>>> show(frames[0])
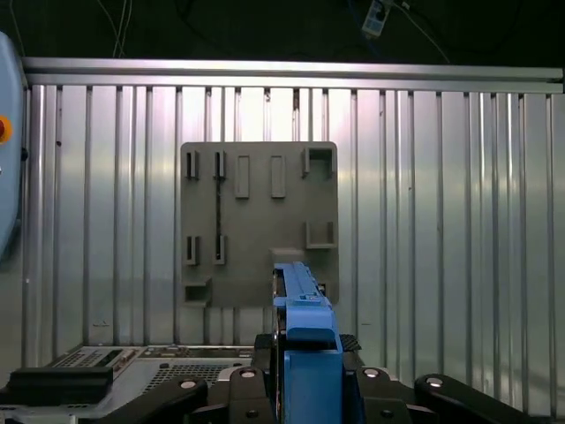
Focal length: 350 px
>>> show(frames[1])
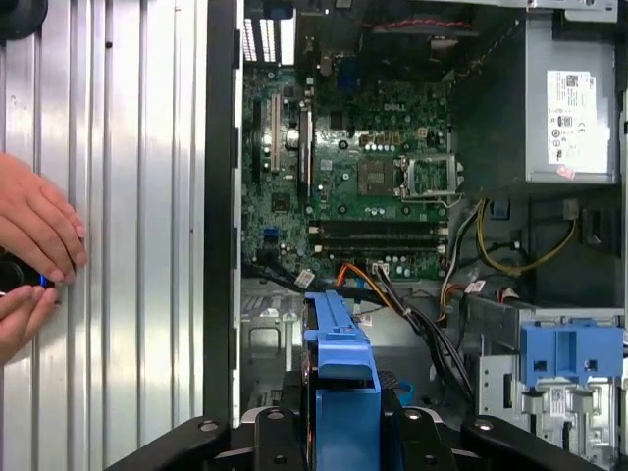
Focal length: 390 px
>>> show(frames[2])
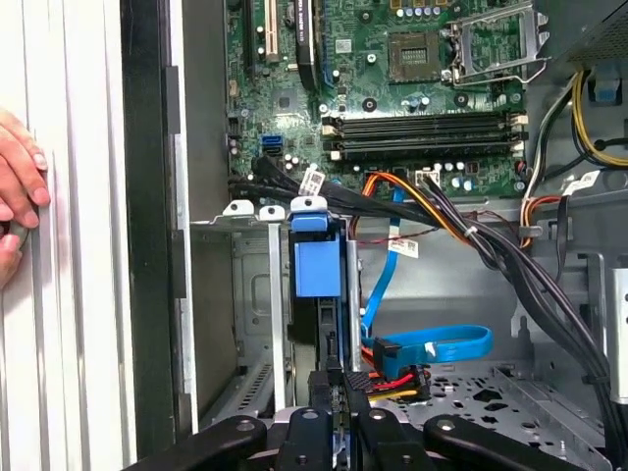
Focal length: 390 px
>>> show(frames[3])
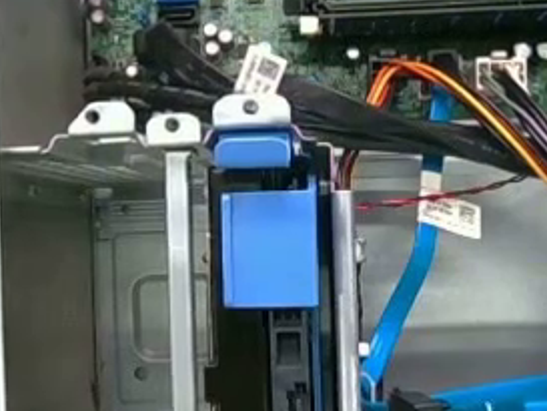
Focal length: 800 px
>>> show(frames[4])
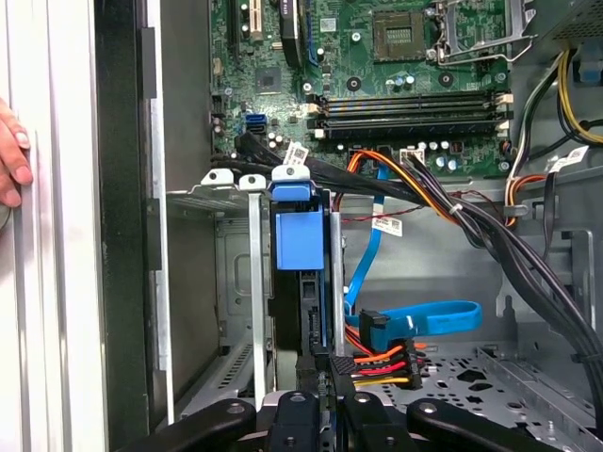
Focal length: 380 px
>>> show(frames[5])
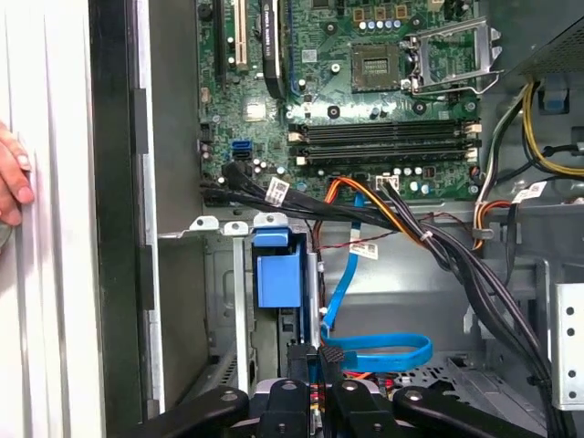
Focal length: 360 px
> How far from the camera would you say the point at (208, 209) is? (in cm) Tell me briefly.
33.1 centimetres.
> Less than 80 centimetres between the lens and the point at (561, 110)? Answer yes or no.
yes
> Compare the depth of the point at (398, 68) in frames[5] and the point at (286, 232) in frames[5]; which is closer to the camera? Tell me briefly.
The point at (286, 232) in frames[5] sits closer.
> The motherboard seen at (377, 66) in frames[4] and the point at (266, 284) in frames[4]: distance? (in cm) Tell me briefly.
22.3 centimetres or so.
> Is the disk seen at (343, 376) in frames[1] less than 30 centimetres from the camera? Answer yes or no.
yes
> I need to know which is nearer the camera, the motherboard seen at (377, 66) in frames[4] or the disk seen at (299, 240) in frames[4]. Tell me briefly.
It's the disk.
